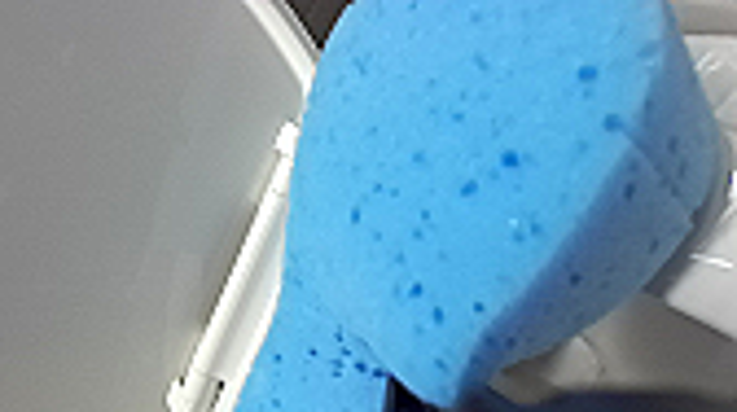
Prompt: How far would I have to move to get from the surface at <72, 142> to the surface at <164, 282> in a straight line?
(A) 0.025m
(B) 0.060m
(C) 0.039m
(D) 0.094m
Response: (D)

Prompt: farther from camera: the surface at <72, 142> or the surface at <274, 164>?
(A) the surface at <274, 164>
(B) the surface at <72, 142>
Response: (A)

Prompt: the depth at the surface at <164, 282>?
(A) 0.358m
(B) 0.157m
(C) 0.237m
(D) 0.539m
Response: (C)

